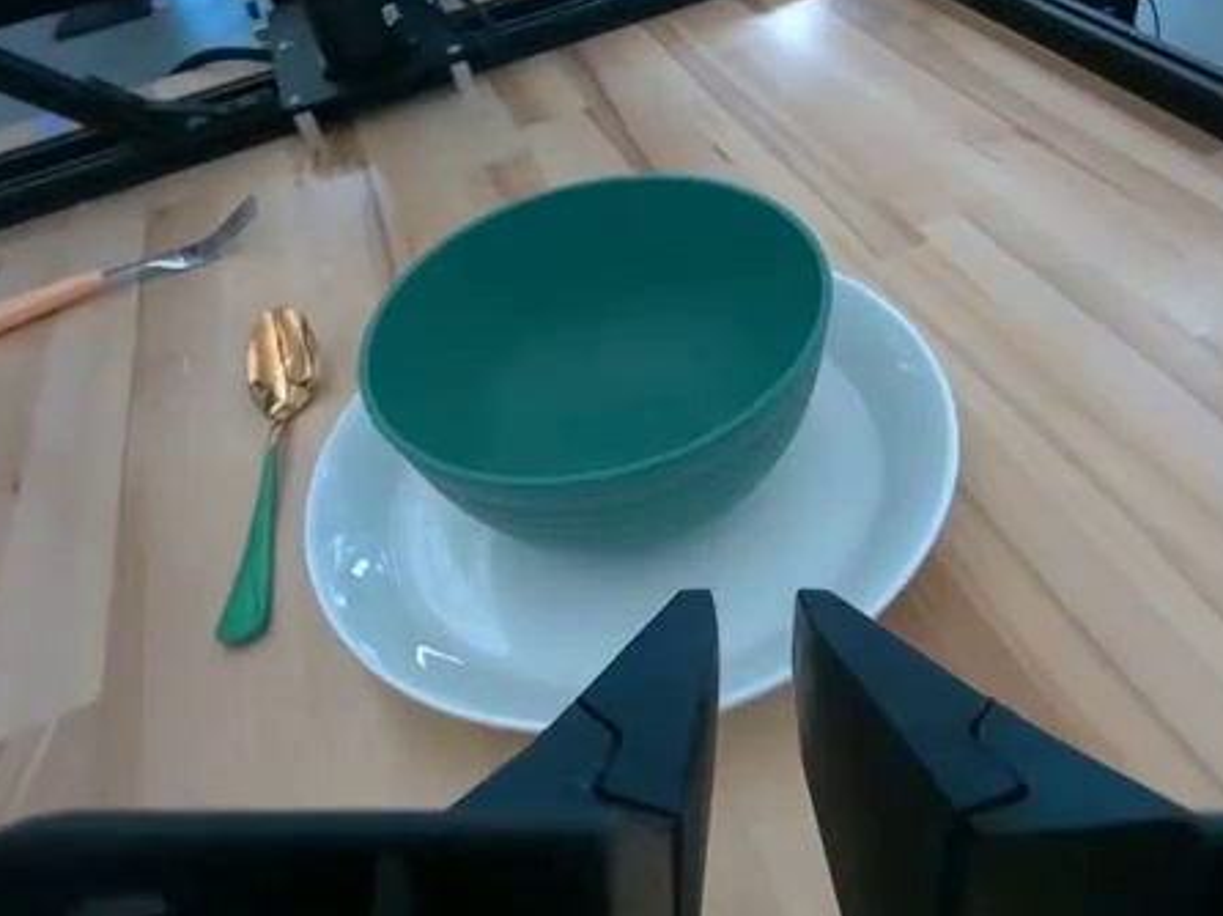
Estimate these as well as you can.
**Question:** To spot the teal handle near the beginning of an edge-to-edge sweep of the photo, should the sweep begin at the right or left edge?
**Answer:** Left

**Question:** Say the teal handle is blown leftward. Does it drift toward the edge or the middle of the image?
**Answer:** The edge

